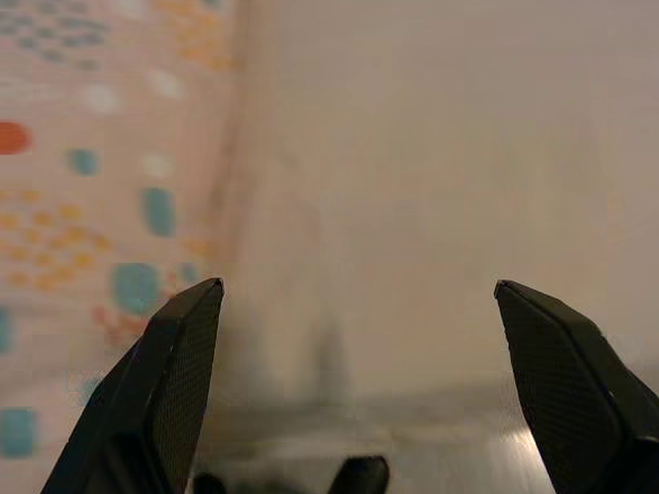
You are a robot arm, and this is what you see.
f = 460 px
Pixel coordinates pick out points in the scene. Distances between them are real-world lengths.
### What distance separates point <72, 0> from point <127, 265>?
~161 mm

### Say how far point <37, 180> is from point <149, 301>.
~84 mm

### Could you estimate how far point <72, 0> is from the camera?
~255 mm

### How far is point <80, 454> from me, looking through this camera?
~64 mm

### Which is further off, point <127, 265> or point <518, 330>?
point <127, 265>

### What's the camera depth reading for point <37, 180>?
~225 mm

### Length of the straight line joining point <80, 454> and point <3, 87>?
~251 mm

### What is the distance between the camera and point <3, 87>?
~238 mm

